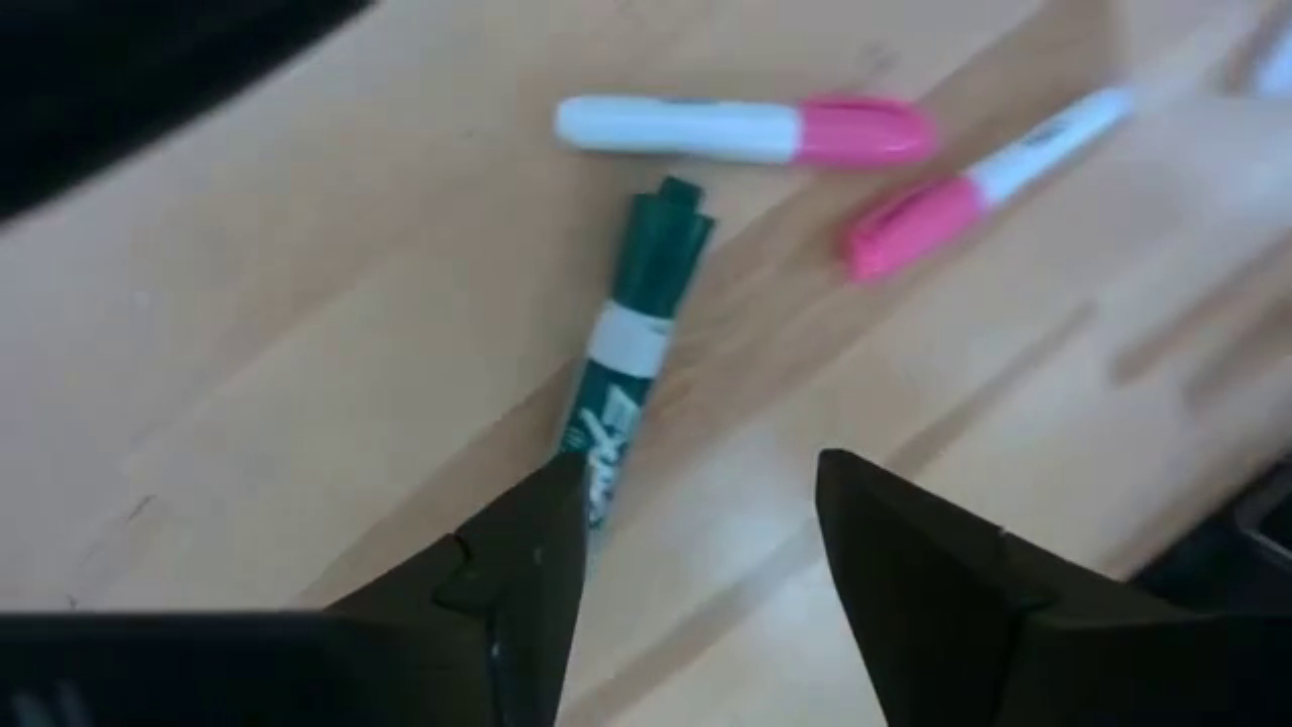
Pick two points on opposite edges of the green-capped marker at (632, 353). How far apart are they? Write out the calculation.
True span ≈ 1.6 cm
Endpoints: (591, 338), (661, 364)
Span in pixels = √((661 - 591)² + (364 - 338)²) = 75 px
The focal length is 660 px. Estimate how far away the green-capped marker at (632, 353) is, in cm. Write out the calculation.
Distance from the camera = focal length × true span / span in pixels = 660 × 1.6 / 75 = 14.1 cm
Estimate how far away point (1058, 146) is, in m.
0.162
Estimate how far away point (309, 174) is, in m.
0.119
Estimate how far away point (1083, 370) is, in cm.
21.2
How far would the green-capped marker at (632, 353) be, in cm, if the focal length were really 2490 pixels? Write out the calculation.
Distance from the camera = focal length × true span / span in pixels = 2490 × 1.6 / 75 = 53.1 cm
